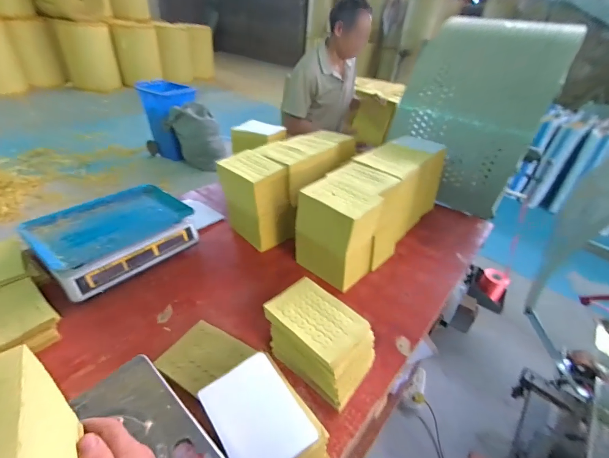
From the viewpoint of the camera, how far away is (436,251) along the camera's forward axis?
2.881 feet

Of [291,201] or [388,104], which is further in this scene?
[388,104]

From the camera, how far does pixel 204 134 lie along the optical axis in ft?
8.631

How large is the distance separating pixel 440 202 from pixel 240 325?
0.894 meters

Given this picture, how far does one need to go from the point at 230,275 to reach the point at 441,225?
0.685 meters

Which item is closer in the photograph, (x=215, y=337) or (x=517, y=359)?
(x=215, y=337)

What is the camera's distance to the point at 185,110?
8.529ft

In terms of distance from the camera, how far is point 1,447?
193 millimetres

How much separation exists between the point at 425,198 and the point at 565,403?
1.020m

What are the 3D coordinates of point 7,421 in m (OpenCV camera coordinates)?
(-0.203, 0.131, 0.206)

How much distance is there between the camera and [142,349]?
0.583m

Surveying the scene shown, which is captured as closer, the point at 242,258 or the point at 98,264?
the point at 98,264

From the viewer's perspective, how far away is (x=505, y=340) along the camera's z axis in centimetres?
163.1

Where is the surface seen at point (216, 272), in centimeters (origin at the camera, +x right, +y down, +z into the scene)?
(-22.7, 11.4, 78.1)

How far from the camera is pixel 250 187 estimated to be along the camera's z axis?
2.445 feet

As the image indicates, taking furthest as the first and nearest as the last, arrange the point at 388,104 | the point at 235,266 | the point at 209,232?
the point at 388,104 > the point at 209,232 > the point at 235,266

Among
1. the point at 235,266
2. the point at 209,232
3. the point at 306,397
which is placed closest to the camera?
the point at 306,397

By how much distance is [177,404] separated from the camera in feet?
1.390

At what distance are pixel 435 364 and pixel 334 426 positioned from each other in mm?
1368

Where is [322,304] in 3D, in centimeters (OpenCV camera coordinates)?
(3.4, 14.5, 58.4)

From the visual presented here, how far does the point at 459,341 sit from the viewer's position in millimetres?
1699

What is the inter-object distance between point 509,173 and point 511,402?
46.85 inches

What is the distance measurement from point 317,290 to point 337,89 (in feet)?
3.751
